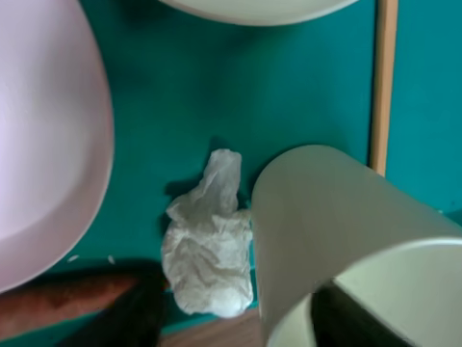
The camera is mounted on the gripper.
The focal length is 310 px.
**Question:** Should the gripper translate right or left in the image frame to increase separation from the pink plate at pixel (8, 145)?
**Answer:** Right

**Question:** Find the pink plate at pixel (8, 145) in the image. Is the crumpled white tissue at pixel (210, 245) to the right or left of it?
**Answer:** Right

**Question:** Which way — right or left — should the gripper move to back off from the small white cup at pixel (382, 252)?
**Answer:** Left

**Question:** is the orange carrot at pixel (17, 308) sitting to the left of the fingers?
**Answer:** Yes

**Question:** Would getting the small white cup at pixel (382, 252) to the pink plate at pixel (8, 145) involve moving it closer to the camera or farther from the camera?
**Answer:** Farther

